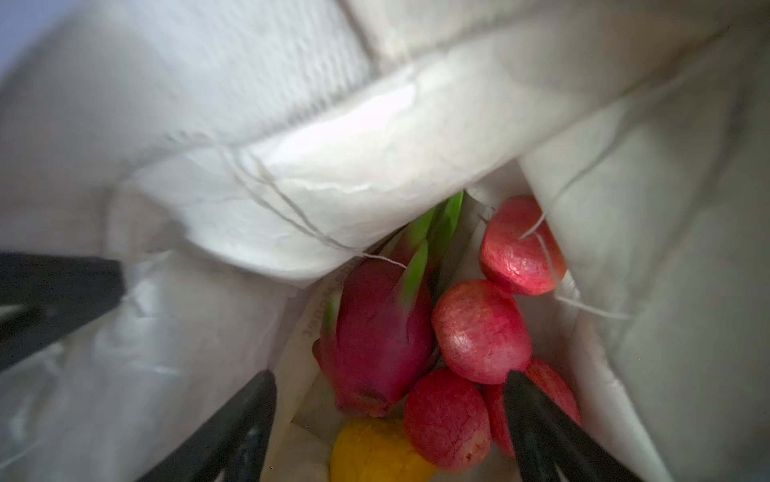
The yellow fruit at [375, 455] is fixed in place. Closer to the camera or farther from it: which way does the grocery bag at [416, 125] have to go to reach it?
=> farther
The gripper should steer clear of the yellow fruit at [375, 455]. Does that mean moving down or up in the image?
=> up
To be placed on the grocery bag at [416, 125], does the yellow fruit at [375, 455] have to go down or up in the frame?
=> up
